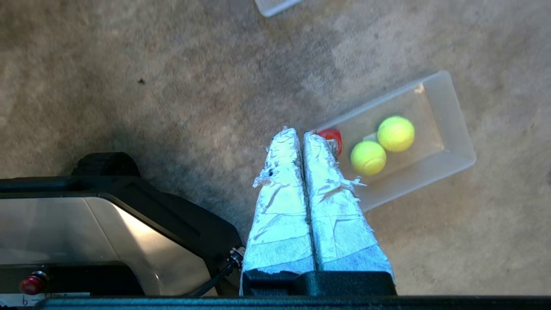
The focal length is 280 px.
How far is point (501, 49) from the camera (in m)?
0.511
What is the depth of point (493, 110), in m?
0.540
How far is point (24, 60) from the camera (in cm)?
53.4
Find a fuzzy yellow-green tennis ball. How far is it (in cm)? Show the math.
Location: (397, 129)
Edges: (377, 134), (414, 134)
Size in the image = 414 - 377 = 37 px
Real size ~ 6.4 cm
Depth = focal length * real size / size in the image = 280 * 6.4 / 37 = 48.4 cm
